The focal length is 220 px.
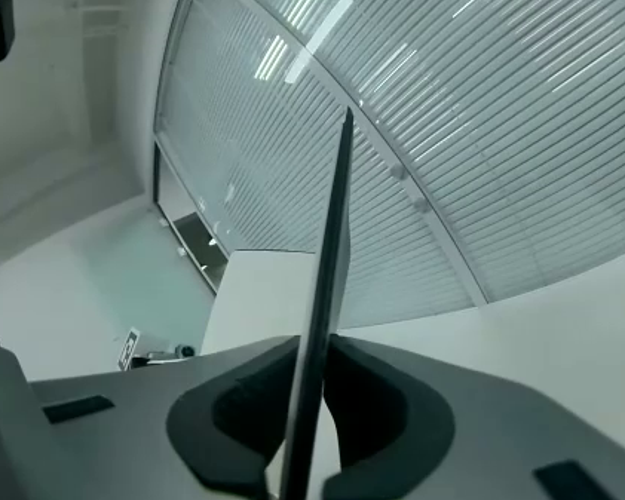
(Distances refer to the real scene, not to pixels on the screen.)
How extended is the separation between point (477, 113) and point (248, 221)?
113.8cm

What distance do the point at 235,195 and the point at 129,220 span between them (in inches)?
73.23

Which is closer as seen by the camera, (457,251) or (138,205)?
(457,251)

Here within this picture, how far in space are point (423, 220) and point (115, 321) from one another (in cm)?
283.5

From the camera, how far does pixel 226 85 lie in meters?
0.87

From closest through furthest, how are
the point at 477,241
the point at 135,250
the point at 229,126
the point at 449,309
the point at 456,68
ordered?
the point at 456,68, the point at 477,241, the point at 449,309, the point at 229,126, the point at 135,250

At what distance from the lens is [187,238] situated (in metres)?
2.33

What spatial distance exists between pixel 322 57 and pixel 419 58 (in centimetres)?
30.3

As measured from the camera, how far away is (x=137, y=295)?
2.04m

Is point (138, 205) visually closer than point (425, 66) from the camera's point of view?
No

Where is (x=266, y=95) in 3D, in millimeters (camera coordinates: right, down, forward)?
(-186, -611, 758)

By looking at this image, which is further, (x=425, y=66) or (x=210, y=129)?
(x=210, y=129)

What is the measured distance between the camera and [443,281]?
652mm

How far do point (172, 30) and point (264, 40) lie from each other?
3.280ft

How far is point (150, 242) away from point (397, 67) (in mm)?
2678

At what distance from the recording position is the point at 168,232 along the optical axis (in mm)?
2261

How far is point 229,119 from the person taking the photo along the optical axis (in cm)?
96.2

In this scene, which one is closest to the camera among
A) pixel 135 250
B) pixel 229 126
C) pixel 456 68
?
pixel 456 68

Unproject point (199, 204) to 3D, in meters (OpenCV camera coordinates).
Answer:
(-0.790, -0.308, 1.445)

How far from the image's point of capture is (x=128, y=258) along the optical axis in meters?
2.06

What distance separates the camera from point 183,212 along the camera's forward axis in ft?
7.67

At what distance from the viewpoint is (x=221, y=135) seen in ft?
3.44

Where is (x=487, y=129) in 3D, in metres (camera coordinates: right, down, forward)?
(0.418, -0.273, 0.403)
